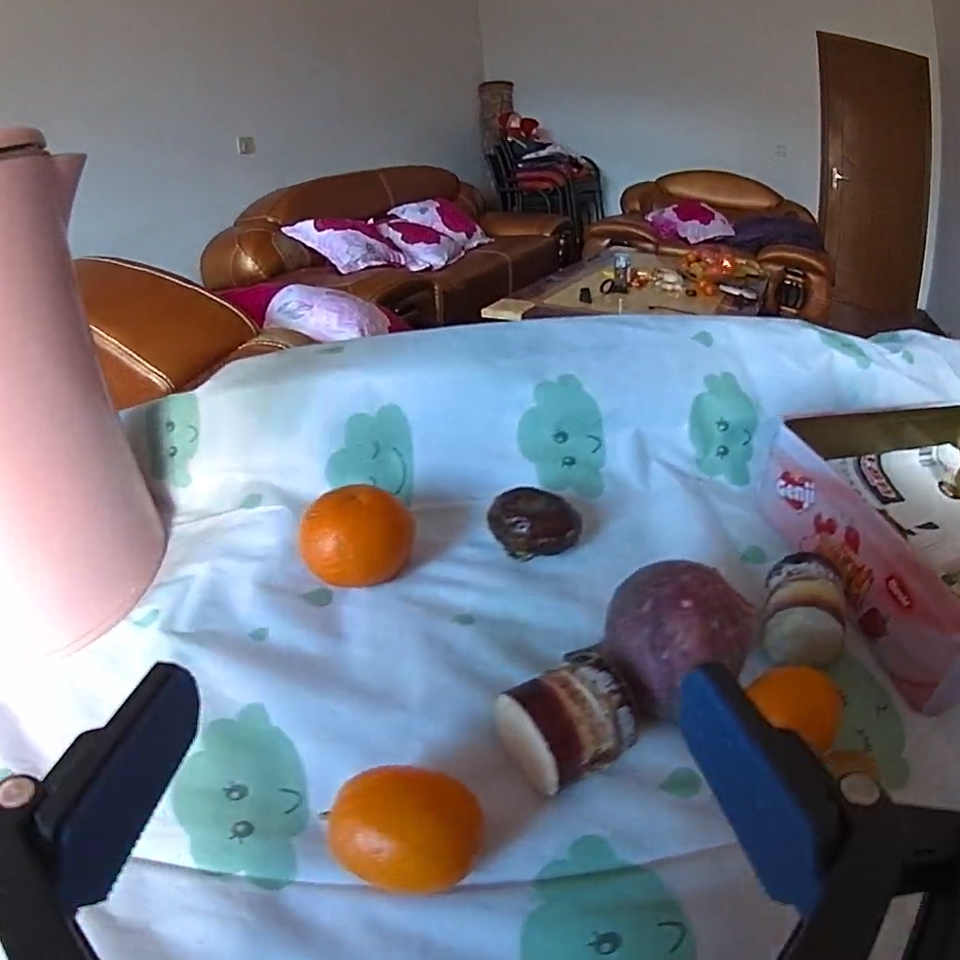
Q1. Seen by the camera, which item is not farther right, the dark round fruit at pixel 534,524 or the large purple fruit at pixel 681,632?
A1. the dark round fruit

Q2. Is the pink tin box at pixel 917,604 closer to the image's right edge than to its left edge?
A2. yes

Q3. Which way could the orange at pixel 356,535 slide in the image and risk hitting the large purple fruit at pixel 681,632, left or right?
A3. right

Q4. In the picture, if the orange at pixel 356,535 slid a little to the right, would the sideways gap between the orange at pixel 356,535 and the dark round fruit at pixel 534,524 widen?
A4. no

